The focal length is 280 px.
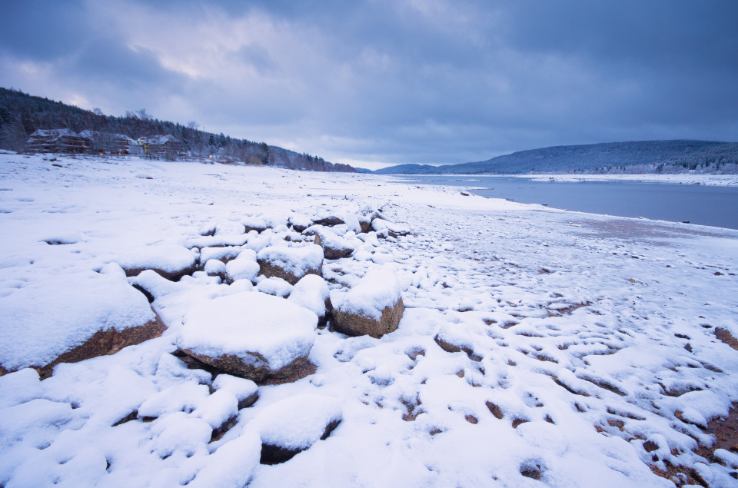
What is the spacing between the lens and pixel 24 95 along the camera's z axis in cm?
7900

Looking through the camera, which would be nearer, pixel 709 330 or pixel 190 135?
pixel 709 330

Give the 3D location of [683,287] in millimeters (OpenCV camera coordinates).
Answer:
(6654, 910, 5840)

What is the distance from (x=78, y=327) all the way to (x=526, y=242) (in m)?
10.9

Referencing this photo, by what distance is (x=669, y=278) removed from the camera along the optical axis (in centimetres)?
632

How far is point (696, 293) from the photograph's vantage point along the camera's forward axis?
5.53 m

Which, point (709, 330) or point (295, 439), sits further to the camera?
point (709, 330)

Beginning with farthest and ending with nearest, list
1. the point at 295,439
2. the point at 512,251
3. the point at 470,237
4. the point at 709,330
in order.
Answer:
the point at 470,237
the point at 512,251
the point at 709,330
the point at 295,439

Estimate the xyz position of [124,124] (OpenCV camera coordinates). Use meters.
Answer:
(-59.19, -28.90, 67.00)

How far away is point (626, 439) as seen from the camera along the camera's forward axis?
230 centimetres

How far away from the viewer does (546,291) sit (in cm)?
543

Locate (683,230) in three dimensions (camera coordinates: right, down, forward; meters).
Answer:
(14.55, -0.61, 12.80)

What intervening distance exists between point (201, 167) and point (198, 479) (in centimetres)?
4508

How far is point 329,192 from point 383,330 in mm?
21280

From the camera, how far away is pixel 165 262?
431cm

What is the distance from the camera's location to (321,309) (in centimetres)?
375

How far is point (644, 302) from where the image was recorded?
5.06 metres

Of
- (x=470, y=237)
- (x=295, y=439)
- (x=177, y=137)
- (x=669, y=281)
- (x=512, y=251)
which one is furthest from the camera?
(x=177, y=137)

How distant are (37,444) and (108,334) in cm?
115

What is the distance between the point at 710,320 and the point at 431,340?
15.5ft

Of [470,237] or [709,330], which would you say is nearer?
[709,330]

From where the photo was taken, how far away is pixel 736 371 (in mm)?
3195

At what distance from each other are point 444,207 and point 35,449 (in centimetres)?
1958
